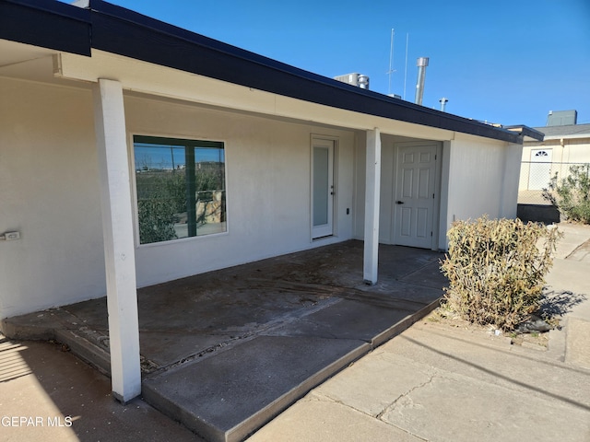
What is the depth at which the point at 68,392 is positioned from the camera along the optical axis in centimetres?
290

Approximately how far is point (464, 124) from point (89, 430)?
6.95 m

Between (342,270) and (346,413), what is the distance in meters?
3.61

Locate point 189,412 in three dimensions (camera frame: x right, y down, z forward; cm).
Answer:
(-71, 128, 246)

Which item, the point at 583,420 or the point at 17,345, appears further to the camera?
the point at 17,345

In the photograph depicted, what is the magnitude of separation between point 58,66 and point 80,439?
7.73 feet

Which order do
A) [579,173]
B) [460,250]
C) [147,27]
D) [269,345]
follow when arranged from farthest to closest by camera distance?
[579,173]
[460,250]
[269,345]
[147,27]

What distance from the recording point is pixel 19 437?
7.89ft

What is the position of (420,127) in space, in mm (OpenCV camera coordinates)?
(2110, -1569, 6172)

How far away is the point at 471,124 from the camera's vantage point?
7.02 metres

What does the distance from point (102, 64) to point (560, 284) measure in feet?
21.1

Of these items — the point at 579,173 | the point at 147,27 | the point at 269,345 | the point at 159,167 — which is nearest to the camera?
the point at 147,27

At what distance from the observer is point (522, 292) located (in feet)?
12.8

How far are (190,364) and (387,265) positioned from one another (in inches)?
164

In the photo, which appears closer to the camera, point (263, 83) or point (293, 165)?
point (263, 83)

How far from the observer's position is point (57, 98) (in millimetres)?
4145

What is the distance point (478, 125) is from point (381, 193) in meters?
2.36

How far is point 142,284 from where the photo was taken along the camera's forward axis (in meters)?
5.12

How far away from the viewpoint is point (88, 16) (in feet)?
6.72

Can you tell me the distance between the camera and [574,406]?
268 cm

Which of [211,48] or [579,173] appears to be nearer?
[211,48]

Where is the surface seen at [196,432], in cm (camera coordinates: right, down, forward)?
(-65, 139, 242)

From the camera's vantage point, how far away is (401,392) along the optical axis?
2844 millimetres
